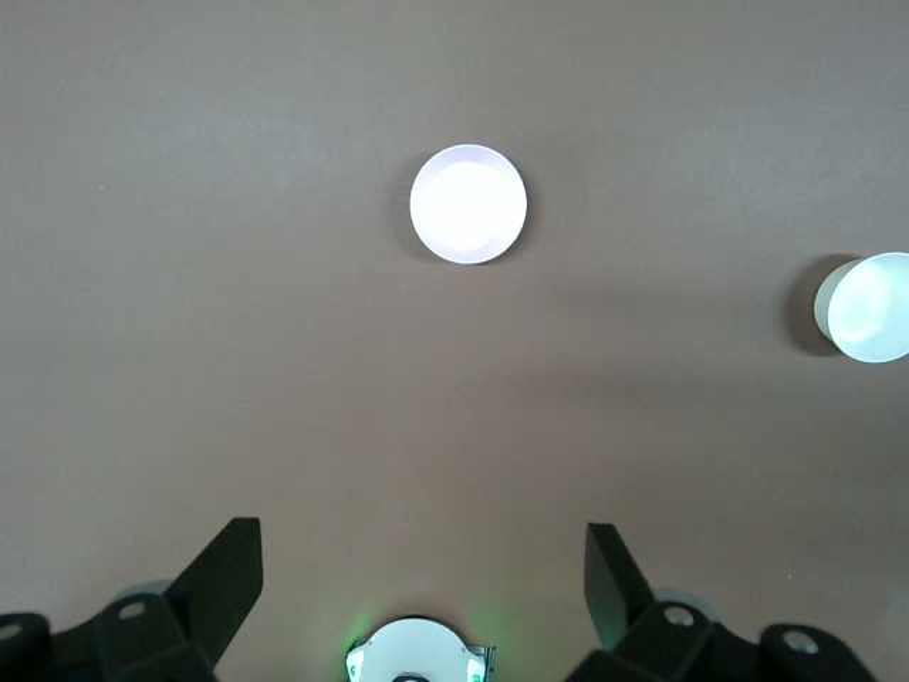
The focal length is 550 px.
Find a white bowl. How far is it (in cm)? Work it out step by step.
Pixel: (469, 195)
Opposite edges: (468, 145), (468, 263)
Apparent size = 263 - 145 = 118 px
True size ≈ 12.3 cm
Depth = focal length * true size / apparent size = 550 * 12.3 / 118 = 57.3 cm
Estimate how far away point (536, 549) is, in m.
0.700
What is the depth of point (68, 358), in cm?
65.7
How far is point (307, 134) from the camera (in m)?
0.593
